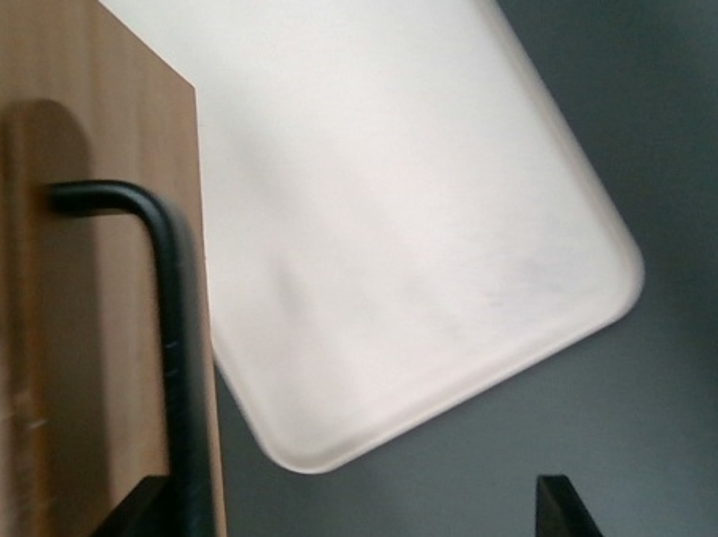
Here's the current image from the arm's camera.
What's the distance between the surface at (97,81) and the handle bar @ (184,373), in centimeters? 10.1
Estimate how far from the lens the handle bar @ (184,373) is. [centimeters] 14.2
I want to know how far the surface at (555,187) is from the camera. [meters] 0.401
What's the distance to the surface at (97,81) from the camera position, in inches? 7.4
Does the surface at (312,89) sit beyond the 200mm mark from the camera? yes
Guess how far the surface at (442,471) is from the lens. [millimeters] 405
